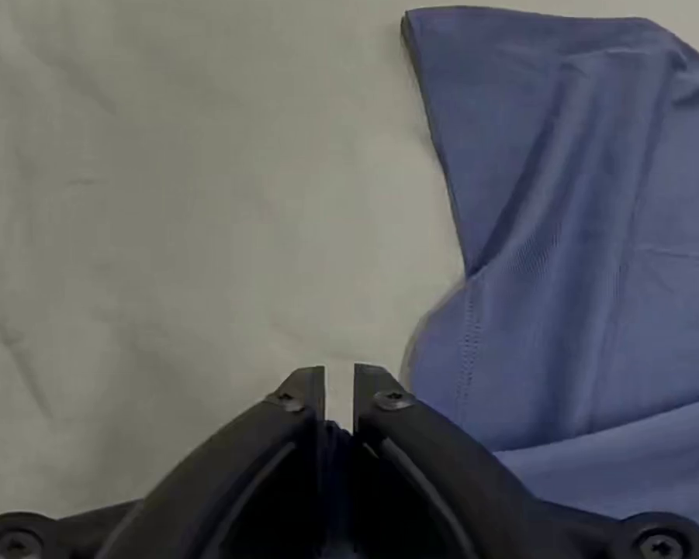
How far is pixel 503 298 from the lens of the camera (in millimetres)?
174

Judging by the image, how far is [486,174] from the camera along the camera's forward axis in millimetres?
192

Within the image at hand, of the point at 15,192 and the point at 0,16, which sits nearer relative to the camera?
the point at 15,192

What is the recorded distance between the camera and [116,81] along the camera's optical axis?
0.199 meters

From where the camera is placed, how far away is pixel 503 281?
0.577ft

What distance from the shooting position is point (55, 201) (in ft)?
0.566

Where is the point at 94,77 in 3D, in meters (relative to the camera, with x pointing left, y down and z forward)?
(0.143, -0.105, 0.199)

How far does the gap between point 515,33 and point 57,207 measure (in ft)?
0.867

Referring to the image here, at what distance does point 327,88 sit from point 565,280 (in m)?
0.145

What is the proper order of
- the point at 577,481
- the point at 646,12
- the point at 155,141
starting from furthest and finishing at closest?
the point at 646,12 > the point at 155,141 > the point at 577,481

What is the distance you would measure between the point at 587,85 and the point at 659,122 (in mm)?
51

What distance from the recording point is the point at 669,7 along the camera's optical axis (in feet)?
0.868

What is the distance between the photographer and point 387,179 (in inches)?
7.45

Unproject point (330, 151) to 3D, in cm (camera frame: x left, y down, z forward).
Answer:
(0.8, -5.7, 19.2)

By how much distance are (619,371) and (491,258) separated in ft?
0.246

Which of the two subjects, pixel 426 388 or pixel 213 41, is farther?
pixel 213 41

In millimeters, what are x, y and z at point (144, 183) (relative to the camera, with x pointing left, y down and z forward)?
(91, -40, 179)

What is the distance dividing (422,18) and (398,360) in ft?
0.609

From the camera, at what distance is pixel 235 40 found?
0.704 feet

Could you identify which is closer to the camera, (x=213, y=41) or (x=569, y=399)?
(x=569, y=399)

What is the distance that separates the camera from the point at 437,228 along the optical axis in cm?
18.2

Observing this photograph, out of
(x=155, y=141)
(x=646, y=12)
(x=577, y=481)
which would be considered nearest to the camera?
(x=577, y=481)

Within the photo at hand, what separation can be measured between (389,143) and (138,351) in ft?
0.460
